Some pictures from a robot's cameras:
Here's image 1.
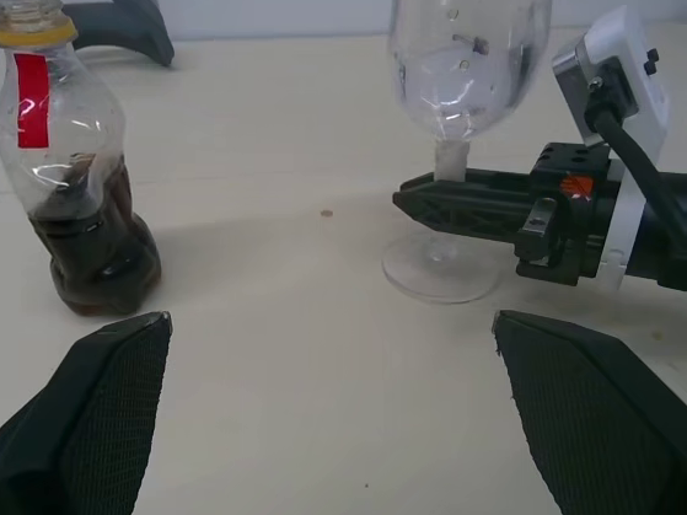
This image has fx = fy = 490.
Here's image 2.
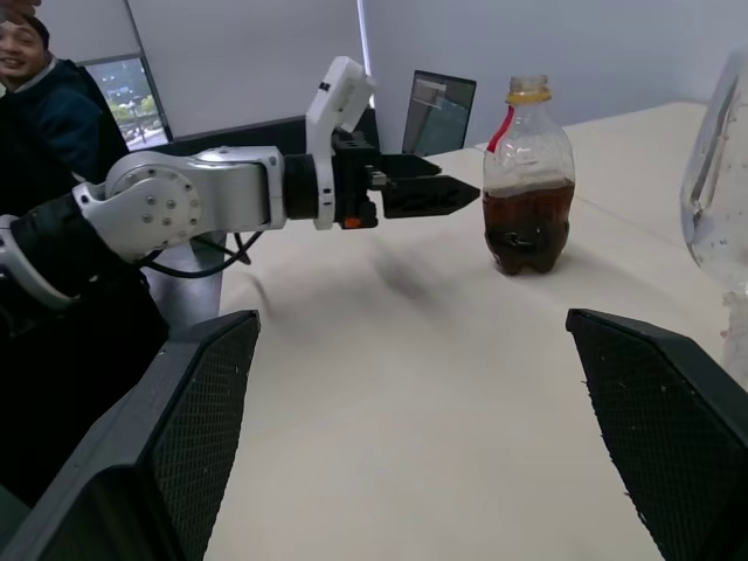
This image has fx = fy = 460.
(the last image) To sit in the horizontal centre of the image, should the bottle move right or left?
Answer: left
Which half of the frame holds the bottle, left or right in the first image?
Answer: left
